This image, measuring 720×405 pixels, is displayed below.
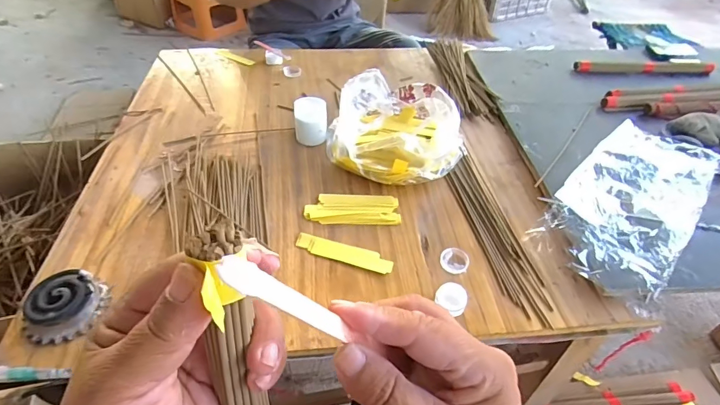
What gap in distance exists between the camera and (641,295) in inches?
19.87

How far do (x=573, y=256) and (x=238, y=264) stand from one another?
0.525 metres

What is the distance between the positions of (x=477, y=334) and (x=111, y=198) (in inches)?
21.49

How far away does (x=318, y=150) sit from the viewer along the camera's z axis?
71.2 cm

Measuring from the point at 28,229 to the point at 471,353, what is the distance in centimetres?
75.6

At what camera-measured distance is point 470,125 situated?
2.561 feet

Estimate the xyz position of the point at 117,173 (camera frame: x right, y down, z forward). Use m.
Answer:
(-0.378, -0.045, 0.649)

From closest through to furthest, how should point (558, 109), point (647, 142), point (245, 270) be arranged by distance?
1. point (245, 270)
2. point (647, 142)
3. point (558, 109)

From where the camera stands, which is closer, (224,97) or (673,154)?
(673,154)

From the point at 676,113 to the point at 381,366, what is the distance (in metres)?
0.900

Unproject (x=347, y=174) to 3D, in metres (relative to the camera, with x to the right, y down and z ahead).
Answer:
(-0.020, -0.046, 0.672)

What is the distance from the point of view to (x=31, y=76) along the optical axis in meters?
1.629

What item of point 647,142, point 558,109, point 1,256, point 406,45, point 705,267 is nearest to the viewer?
point 705,267

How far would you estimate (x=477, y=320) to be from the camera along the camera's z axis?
1.620 feet

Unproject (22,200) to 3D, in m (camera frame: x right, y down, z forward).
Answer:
(-0.609, -0.002, 0.751)

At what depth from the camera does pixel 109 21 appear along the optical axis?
196.8 centimetres

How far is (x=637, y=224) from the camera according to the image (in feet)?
1.878

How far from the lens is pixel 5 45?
1.753 meters

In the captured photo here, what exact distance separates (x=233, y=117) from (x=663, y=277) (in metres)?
0.715

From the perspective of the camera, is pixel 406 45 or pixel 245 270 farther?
pixel 406 45

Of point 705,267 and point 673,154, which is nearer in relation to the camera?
point 705,267

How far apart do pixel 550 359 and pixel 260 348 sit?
2.004ft

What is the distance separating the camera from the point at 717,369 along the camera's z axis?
855 millimetres
